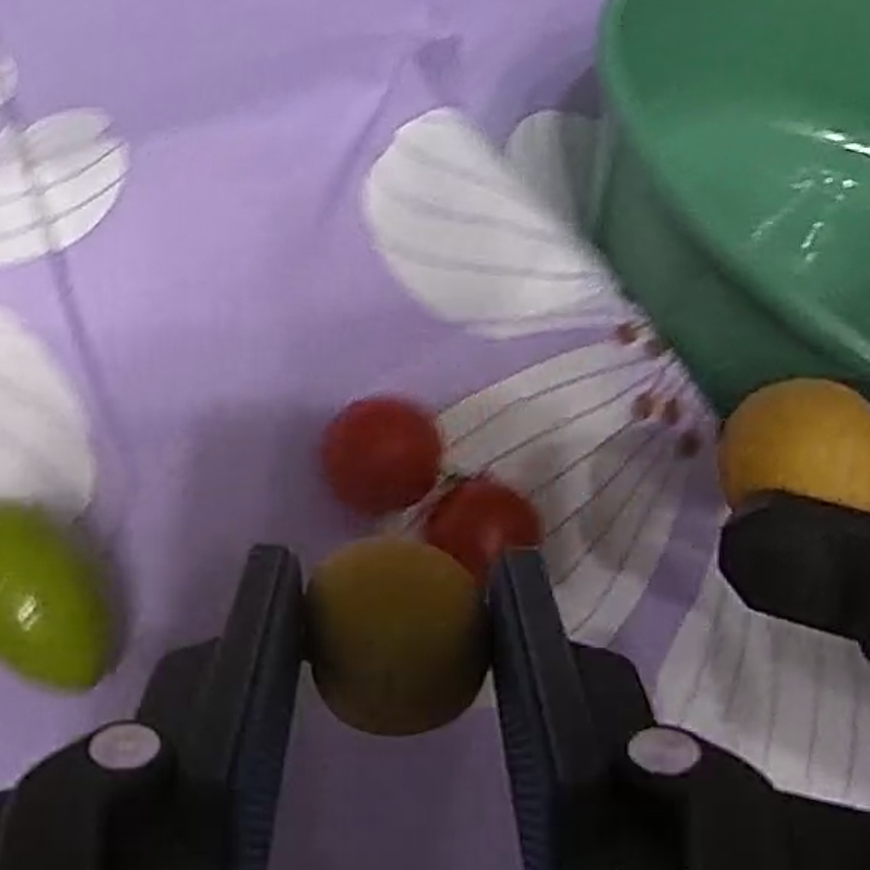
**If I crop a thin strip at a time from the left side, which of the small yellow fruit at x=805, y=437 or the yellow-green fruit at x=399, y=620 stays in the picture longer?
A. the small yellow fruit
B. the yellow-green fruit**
A

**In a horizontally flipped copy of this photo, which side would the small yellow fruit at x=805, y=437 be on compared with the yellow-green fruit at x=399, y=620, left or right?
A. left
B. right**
A

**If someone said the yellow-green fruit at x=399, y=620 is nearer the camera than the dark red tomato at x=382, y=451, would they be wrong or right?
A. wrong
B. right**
B

